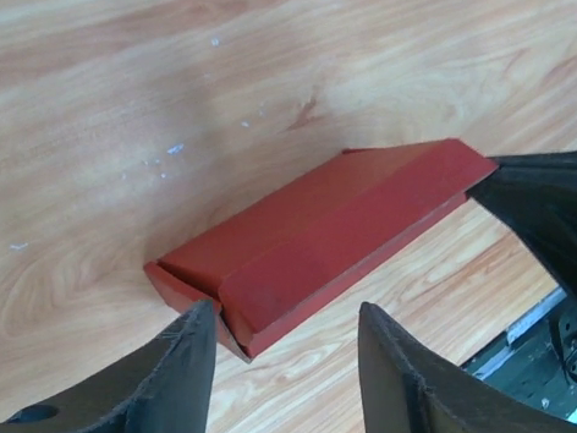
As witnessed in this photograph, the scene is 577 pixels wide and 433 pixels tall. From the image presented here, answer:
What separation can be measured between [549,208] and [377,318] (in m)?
0.112

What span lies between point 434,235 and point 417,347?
9.67 inches

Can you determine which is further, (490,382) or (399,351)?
(490,382)

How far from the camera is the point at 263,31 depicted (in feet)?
0.871

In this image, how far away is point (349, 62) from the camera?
29.4 cm

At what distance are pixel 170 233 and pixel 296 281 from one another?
9.5 cm

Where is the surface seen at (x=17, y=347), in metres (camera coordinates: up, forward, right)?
(-0.055, 0.218, -0.113)

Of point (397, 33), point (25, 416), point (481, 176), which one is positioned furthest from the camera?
point (397, 33)

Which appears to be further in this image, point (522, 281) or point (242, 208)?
point (522, 281)

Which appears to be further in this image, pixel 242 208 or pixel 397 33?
pixel 397 33

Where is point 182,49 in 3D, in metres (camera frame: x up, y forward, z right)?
(0.076, 0.245, -0.048)

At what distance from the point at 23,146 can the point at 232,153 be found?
0.093 metres

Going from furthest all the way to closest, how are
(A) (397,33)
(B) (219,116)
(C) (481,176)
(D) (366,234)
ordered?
(A) (397,33) > (B) (219,116) > (C) (481,176) > (D) (366,234)

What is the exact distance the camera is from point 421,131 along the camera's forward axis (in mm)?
327

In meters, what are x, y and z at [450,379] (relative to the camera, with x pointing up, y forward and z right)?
(-0.028, 0.089, 0.028)

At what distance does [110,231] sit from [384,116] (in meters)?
0.168

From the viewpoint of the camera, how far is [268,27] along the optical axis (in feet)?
0.876

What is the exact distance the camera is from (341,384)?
31.2cm

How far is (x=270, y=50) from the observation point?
0.881ft

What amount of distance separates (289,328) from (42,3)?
161mm

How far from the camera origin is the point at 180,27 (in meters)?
0.243

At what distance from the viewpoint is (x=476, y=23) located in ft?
1.127

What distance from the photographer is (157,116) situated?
0.791ft
